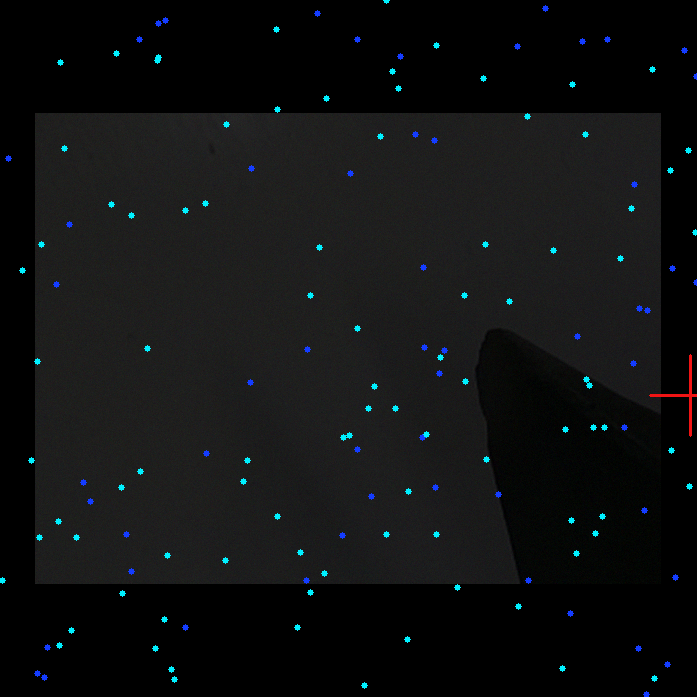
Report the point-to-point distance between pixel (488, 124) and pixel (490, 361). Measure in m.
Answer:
About 0.098 m.
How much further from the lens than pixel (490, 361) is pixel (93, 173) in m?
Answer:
About 0.102 m.
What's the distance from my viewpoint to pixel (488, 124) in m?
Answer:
About 0.219 m.
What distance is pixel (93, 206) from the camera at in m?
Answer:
About 0.250 m.
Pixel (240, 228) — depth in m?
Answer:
About 0.242 m.
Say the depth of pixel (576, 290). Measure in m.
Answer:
About 0.227 m.
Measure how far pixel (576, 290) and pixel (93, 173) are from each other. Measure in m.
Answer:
About 0.150 m.
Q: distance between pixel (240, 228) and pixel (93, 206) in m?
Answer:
About 0.051 m.
